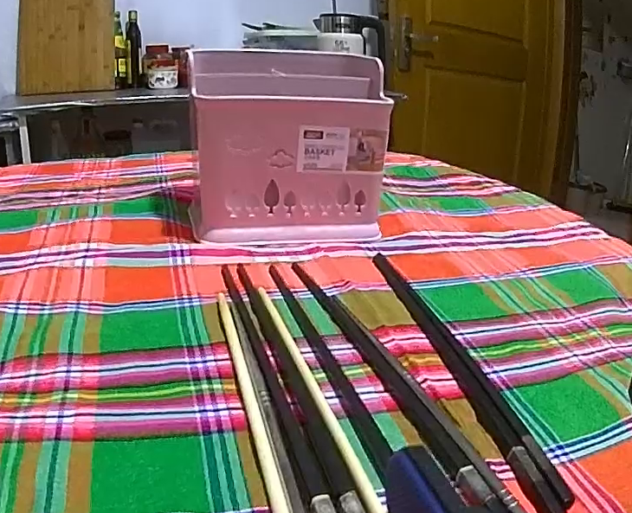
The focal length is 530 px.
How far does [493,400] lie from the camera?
22.8 centimetres

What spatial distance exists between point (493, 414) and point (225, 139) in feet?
0.817

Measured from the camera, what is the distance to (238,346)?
254 mm

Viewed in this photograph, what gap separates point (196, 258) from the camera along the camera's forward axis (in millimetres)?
350

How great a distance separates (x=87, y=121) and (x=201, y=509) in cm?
161.7

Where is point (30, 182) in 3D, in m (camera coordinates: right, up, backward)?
(-0.325, 0.093, -0.551)

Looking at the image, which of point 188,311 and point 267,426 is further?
point 188,311

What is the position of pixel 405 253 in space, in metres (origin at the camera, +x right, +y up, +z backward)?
(0.067, 0.003, -0.395)

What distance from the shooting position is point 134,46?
1.581 meters

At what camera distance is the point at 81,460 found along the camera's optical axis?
0.174 meters

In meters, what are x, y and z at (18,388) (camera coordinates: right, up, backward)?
(-0.132, -0.059, -0.207)

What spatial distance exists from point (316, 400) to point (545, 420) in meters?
0.110

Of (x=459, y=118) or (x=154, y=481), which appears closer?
(x=154, y=481)

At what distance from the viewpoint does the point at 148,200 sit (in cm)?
44.6

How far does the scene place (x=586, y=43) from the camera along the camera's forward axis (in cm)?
322.7

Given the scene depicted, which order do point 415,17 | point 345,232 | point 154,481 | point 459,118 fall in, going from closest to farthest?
1. point 154,481
2. point 345,232
3. point 415,17
4. point 459,118

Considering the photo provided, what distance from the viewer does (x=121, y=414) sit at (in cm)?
20.2

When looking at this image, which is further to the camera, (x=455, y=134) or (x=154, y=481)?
(x=455, y=134)

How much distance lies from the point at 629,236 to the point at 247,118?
338.1 centimetres

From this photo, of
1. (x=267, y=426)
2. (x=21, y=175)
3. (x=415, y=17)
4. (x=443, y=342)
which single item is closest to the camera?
(x=267, y=426)

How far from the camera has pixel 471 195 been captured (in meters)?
0.562

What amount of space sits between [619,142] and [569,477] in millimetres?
4225

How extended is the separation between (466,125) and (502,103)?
21.4 cm
